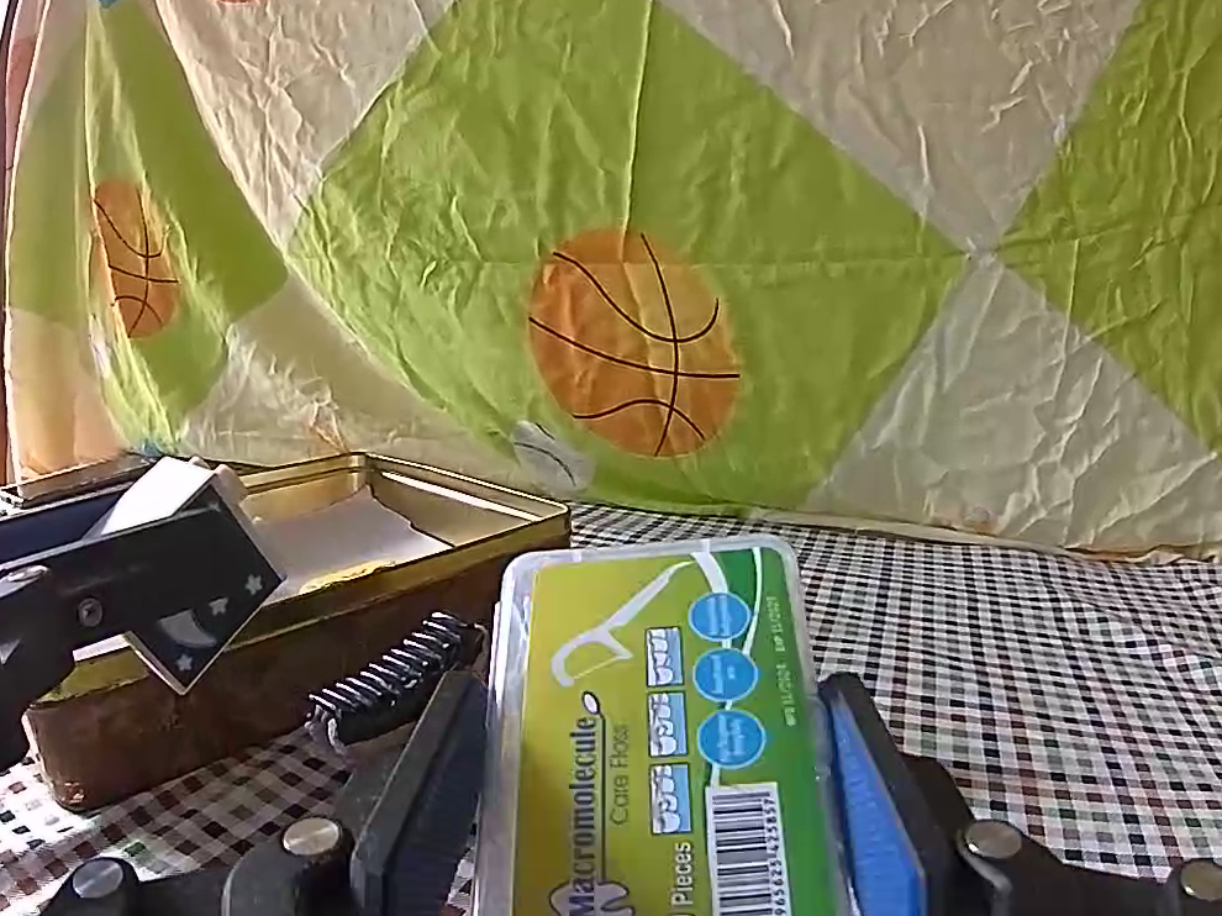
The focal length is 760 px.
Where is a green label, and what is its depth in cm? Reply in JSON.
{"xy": [675, 832], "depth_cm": 9.4}
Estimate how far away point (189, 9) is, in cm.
51.8
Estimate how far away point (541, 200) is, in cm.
51.0
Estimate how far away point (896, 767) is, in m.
0.090
